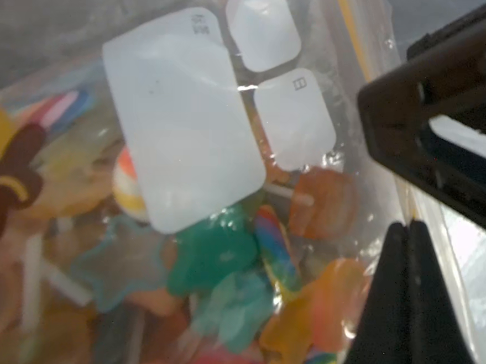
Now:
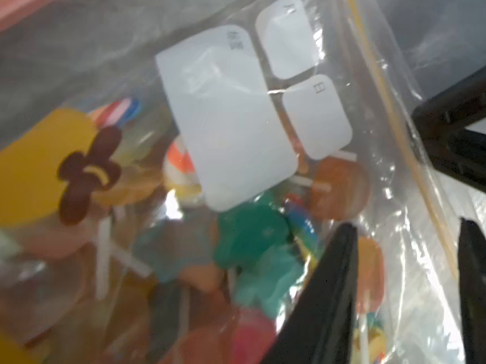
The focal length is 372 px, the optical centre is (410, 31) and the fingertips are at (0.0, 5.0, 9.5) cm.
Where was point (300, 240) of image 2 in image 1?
[268, 265]
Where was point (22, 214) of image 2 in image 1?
out of view
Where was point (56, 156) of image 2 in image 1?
out of view
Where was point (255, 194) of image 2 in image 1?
[212, 212]
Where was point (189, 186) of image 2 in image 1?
[137, 199]
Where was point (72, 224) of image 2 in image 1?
out of view
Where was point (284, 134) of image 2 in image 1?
[253, 139]
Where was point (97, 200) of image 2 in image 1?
[22, 214]
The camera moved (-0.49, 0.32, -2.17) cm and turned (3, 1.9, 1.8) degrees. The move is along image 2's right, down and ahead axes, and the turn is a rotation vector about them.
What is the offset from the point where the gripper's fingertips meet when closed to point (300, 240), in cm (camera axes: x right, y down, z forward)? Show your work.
Match in image 1: (268, 265)
Lens distortion: small
Corrected for the turn = (268, 265) rotated by (-3, -1.9, -1.8) degrees = (256, 301)
Parallax in y = 301 - 240 = 61 px
Pixels from centre = 301 - 31 = 270 px
Depth = (focal length · move down - pixels from centre · move ahead) / parallax = (372 · 0.32 - 270 · (-2.17)) / 61 = (119.04 - (-585.9)) / 61 = 704.94 / 61 = 11.6 cm
Right of the camera ≈ -3.4 cm
Down from the camera ≈ 6.1 cm
From the fingertips = (right, down, depth) - fingertips = (-3.4, 6.1, 11.6) - (0.0, 5.0, 9.5) = (-3.4, 1.1, 2.1) cm
Would closing now pinch that exact spot? no
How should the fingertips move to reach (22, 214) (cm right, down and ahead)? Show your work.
Match in image 1: out of view, so can't triangulate
Depth ≈ 9.3 cm
Right of the camera ≈ -9.7 cm
Down from the camera ≈ 4.3 cm
From the fingertips = (right, down, depth) - fingertips = (-9.7, 4.3, 9.3) - (0.0, 5.0, 9.5) = (-9.7, -0.7, -0.2) cm
Would closing now pinch that exact spot? no
